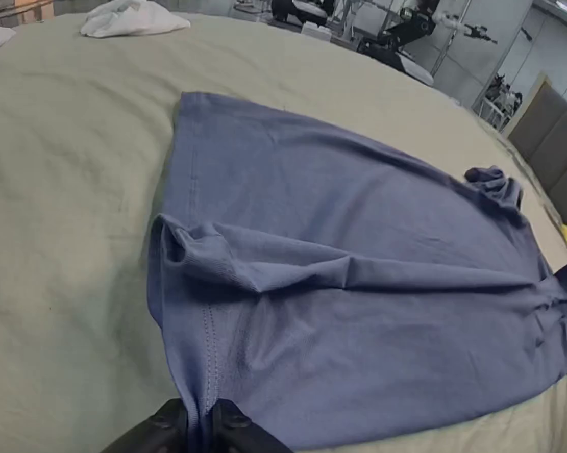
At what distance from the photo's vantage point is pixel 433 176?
36.6cm

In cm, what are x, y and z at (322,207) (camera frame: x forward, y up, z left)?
(24.8, 1.7, -3.4)

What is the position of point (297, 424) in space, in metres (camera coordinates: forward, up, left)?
(0.140, -0.111, -0.014)

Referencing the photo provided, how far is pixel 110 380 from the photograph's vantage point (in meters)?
0.114

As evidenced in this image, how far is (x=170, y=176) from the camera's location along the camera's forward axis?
8.47 inches

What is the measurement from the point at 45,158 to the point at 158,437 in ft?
0.822

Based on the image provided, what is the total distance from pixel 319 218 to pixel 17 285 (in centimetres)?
22.6

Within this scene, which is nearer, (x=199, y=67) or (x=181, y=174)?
(x=181, y=174)

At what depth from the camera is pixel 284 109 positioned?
35.0 centimetres

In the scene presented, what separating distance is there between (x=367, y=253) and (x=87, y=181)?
231 millimetres

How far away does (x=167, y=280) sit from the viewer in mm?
150

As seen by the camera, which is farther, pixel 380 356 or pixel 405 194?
pixel 405 194

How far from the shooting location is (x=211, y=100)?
1.004 feet

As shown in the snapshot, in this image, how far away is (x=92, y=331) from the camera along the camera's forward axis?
12.6cm

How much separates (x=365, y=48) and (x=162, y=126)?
8.601 feet

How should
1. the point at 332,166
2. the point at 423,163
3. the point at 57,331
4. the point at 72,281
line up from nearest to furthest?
the point at 57,331 → the point at 72,281 → the point at 332,166 → the point at 423,163

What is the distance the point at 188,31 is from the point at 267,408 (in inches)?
26.86

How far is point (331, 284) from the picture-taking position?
0.203 m

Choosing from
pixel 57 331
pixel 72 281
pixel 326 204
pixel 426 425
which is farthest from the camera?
pixel 326 204

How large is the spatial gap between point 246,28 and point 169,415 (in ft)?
2.683

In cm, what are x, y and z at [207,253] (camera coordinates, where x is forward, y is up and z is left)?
(16.5, -1.6, 4.4)

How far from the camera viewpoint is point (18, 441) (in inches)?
2.80

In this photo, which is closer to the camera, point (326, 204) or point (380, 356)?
point (380, 356)
